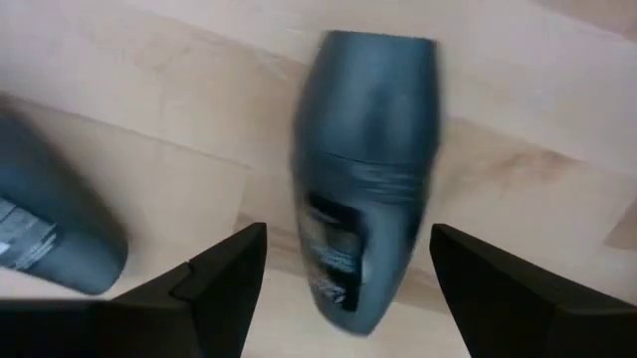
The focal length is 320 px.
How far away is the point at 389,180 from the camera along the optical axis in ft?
0.29

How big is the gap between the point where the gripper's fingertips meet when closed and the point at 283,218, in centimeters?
3.3

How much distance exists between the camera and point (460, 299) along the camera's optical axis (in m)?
0.09

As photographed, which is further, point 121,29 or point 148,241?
point 148,241

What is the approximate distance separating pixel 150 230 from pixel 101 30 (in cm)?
7.7

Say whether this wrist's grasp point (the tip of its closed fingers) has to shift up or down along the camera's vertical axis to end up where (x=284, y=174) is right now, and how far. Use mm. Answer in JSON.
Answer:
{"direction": "up", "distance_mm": 21}

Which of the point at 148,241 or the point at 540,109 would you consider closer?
the point at 540,109

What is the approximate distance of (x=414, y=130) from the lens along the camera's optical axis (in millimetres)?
86

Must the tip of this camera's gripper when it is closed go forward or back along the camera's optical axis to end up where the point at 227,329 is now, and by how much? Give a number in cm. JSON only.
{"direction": "back", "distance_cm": 3.5}

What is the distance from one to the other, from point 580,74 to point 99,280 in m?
0.19

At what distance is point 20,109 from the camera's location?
0.399 ft

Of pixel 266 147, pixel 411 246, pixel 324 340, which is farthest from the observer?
pixel 324 340

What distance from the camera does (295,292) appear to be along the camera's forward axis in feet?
0.47

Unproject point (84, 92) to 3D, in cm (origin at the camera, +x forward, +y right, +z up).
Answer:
(11.8, -8.6, 3.2)

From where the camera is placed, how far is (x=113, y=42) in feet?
0.37

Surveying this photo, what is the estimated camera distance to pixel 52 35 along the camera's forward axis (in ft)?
0.37

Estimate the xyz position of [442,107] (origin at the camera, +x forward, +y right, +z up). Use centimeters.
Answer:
(11.3, 4.3, 2.5)

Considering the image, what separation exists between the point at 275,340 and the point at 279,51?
5.02 inches

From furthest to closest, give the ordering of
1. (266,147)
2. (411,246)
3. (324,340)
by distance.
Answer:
(324,340) > (266,147) > (411,246)

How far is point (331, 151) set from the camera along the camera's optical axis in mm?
89

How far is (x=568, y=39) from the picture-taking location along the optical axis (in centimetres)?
10.3

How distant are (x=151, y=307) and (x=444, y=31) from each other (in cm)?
11.0

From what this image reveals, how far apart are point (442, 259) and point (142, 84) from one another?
0.384 feet

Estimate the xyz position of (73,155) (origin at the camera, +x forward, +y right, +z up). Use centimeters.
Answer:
(12.7, -9.7, 1.0)

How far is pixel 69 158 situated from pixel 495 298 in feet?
0.50

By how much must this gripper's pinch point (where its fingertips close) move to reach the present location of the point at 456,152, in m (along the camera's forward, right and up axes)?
(0.009, 0.039, 0.029)

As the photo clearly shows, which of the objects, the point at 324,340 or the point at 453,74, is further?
the point at 324,340
